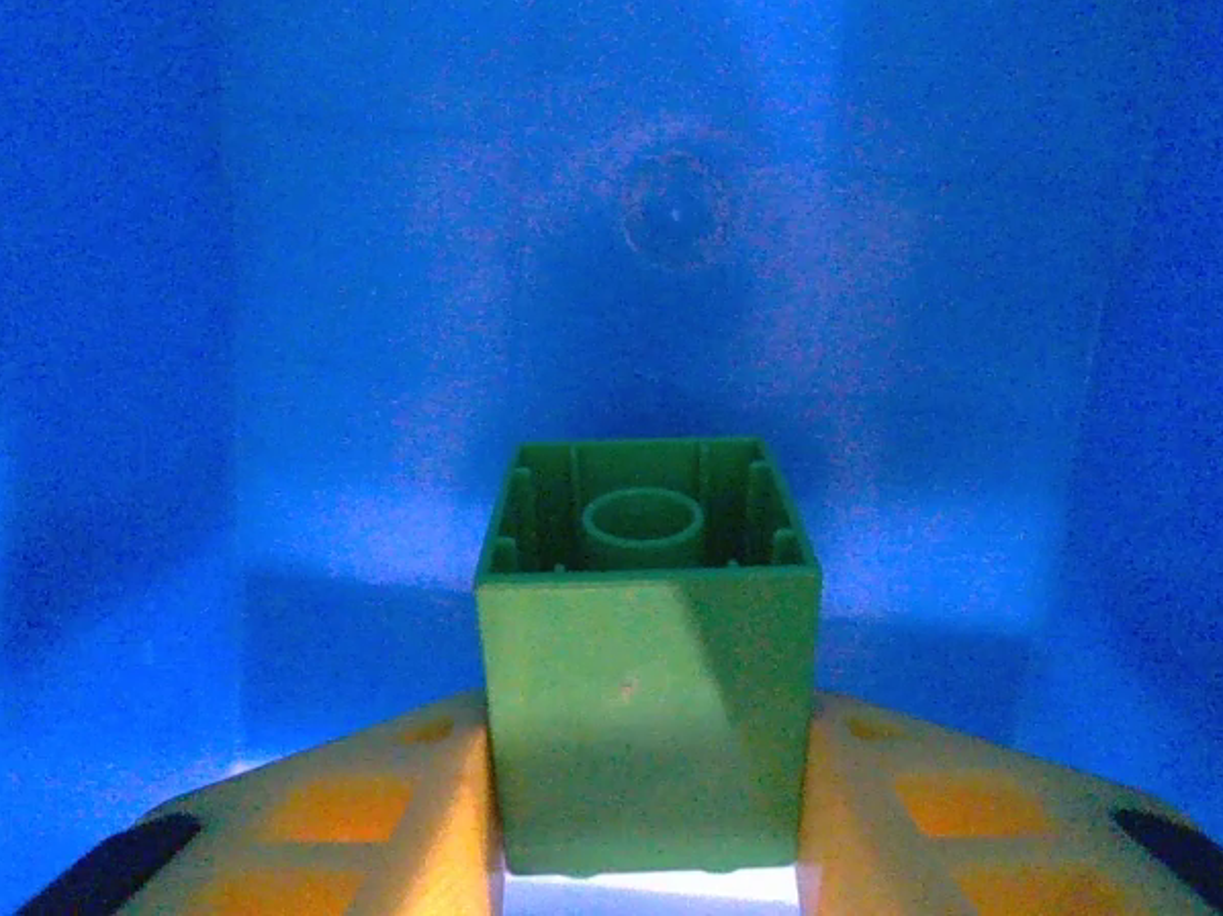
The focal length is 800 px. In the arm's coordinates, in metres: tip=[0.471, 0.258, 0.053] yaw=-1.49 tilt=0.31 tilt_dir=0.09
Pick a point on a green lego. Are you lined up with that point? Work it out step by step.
Green lego: pixel (645, 651)
Where the gripper would land: (648, 730)
Error right in the picture: about 0.000 m
Error up in the picture: about 0.017 m
Picture right, in the arm's axes = (cos(yaw), sin(yaw)) = (cos(-1.49), sin(-1.49)) = (0.081, -0.997)
Picture up, in the arm's axes = (-sin(yaw), cos(yaw)) = (0.997, 0.081)
Move = error right * picture right + error up * picture up = 0.000 * (0.081, -0.997) + 0.017 * (0.997, 0.081) = (0.017, 0.001) m
Target = tip + move = (0.471, 0.258) + (0.017, 0.001) = (0.488, 0.259) m
Distance to move = sqrt(0.017^2 + 0.001^2) = 0.017 m
Lined up (within 0.02 m)? 0.017 < 0.02, so yes
